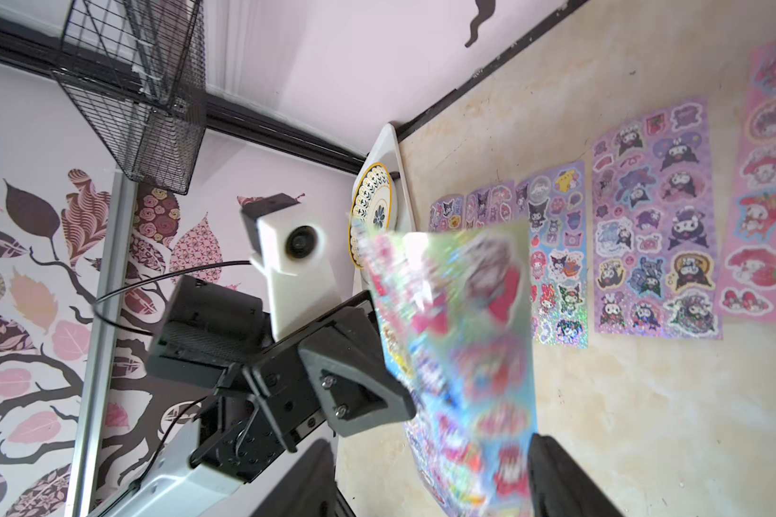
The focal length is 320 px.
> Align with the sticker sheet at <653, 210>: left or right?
right
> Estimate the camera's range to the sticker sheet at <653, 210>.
10.0 inches
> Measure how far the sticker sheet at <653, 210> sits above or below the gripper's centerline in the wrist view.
0.7 inches up
